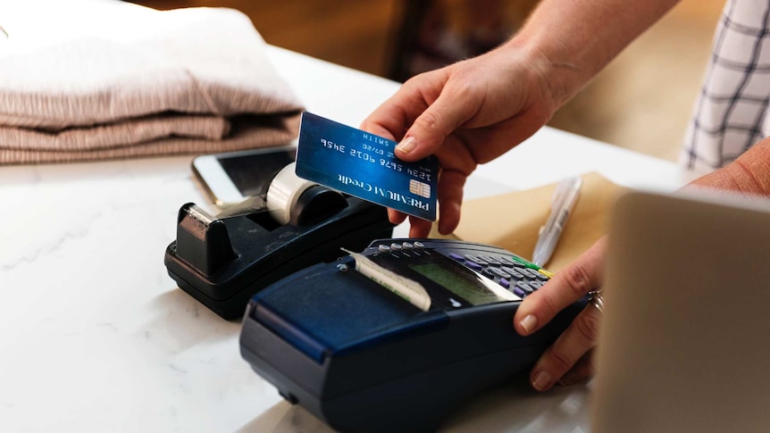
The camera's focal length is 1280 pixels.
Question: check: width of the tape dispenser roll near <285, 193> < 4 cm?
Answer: Yep.

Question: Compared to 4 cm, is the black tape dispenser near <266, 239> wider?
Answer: Yep.

